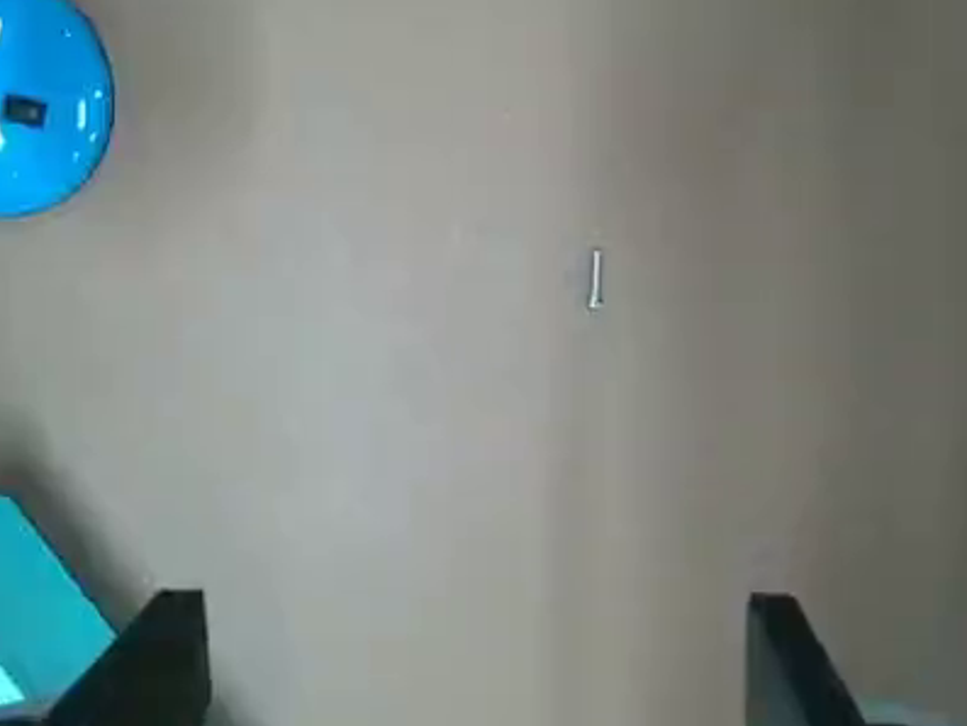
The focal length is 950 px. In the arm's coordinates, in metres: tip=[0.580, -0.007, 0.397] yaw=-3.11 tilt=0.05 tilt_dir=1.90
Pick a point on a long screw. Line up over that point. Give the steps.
Long screw: at (597, 276)
Going straight down, the gripper lands at: (520, 270)
Error right in the image: about 0.045 m
Error up in the image: about -0.003 m
Image right, in the arm's axes = (cos(yaw), sin(yaw)) = (cos(-3.11), sin(-3.11)) = (-1.000, -0.032)
Image up, in the arm's axes = (-sin(yaw), cos(yaw)) = (0.032, -1.000)
Move = error right * image right + error up * image up = 0.045 * (-1.000, -0.032) + (-0.003) * (0.032, -1.000) = (-0.045, 0.002) m
Goal = tip + move = (0.580, -0.007) + (-0.045, 0.002) = (0.535, -0.005) m
Distance to move = sqrt((-0.045)^2 + 0.002^2) = 0.045 m
Already lined up (within 0.02 m)? 0.045 >= 0.02, so no
